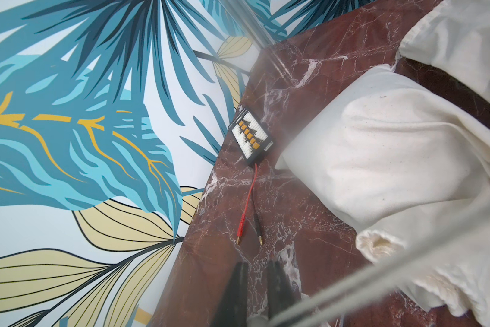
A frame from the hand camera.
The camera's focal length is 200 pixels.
Q: I need to center on the cloth at column 394, row 157. Shift left or right? Tell me briefly.
A: Right for the cloth at column 394, row 157.
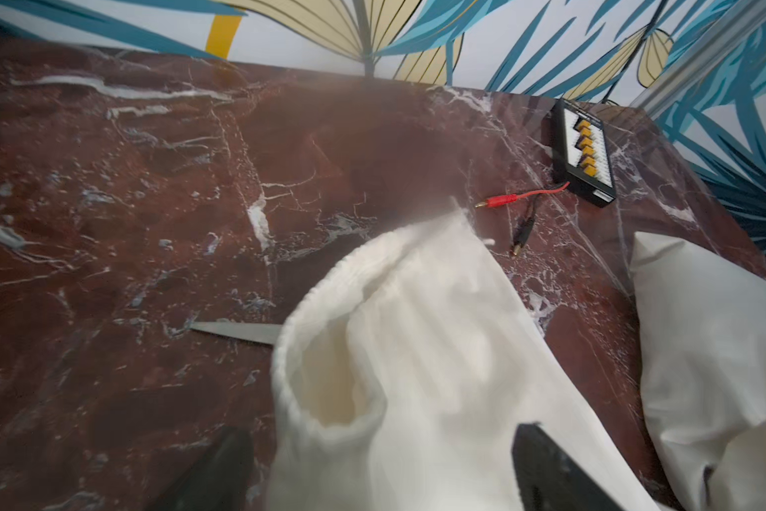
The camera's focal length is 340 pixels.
Q: I need to center on the cloth at column 446, row 382. Shift left or right? Tell me briefly.
A: Right for the cloth at column 446, row 382.
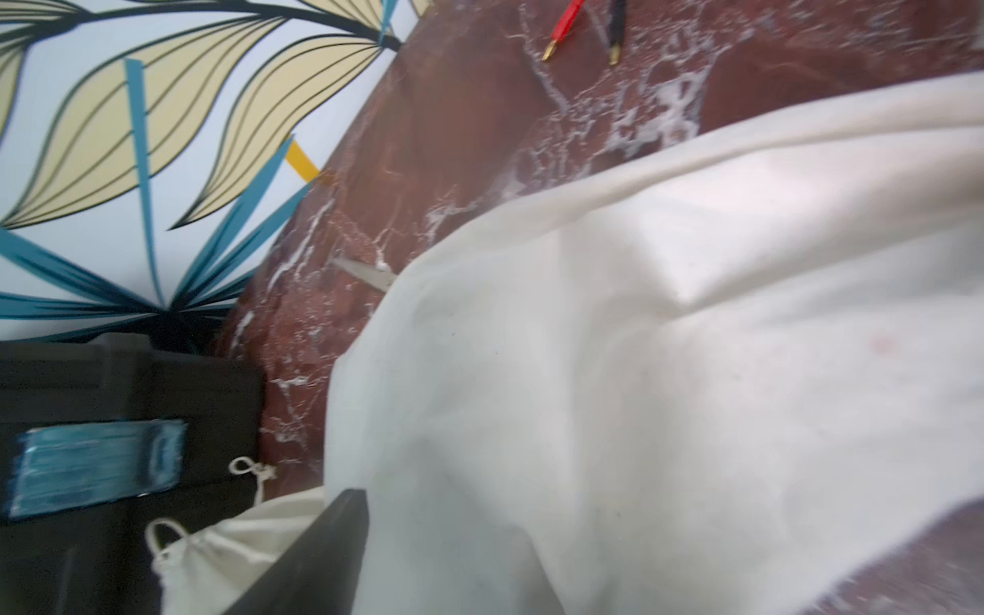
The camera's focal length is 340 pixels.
Q: I need to center on the white drawstring at column 264, row 472. Shift left or right? Tell me briefly.
A: Left for the white drawstring at column 264, row 472.
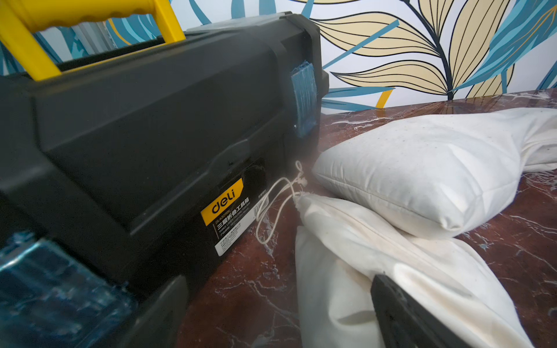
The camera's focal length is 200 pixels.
Q: I need to center on the big bag at column 351, row 247. Shift left or right? Tell me briefly.
A: Right for the big bag at column 351, row 247.
